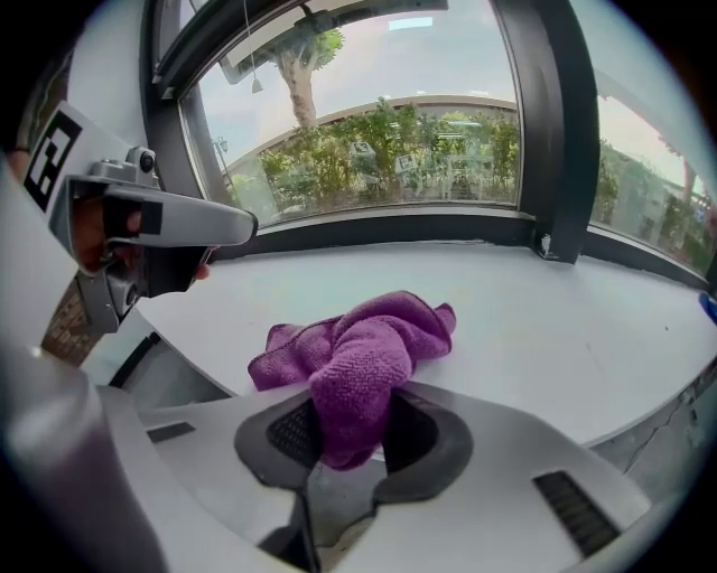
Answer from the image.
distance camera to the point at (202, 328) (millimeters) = 221
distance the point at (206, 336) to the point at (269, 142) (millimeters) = 453
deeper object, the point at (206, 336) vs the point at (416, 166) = point at (416, 166)
